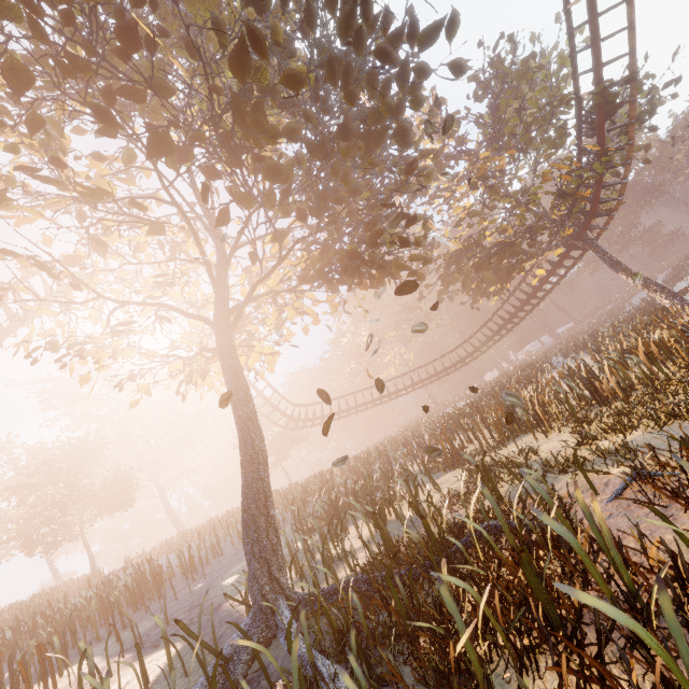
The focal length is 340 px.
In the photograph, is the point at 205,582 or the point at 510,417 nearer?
the point at 510,417

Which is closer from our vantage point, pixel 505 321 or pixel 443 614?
pixel 443 614

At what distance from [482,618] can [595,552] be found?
156 centimetres

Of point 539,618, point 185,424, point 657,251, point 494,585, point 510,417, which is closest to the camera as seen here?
point 539,618

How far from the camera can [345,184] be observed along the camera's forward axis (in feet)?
20.7

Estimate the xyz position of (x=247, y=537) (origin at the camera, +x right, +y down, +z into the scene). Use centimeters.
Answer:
(-152, 301, 536)

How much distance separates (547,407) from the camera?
12.2 meters

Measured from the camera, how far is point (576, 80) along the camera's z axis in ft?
53.4

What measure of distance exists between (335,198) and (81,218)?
6969 mm

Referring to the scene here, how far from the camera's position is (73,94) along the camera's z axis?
723 cm

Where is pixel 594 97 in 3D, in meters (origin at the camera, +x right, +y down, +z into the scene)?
(10.94, -10.80, 15.06)

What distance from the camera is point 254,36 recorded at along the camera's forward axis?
4.11 m

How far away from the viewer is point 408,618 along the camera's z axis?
3.97m

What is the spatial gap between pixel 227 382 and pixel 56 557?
8123 cm

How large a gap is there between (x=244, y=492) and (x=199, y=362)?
513 centimetres

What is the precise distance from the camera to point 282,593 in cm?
509

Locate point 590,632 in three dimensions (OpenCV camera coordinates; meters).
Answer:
(1.98, 2.31, 2.77)

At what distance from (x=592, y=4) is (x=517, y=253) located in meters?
10.2

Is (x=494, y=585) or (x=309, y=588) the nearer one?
(x=494, y=585)

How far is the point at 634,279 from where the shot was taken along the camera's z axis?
12.2 feet

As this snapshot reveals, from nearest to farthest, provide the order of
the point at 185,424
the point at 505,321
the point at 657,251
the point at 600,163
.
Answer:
the point at 600,163 → the point at 505,321 → the point at 185,424 → the point at 657,251

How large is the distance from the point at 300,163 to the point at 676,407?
823cm

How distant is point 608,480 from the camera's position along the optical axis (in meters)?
5.22
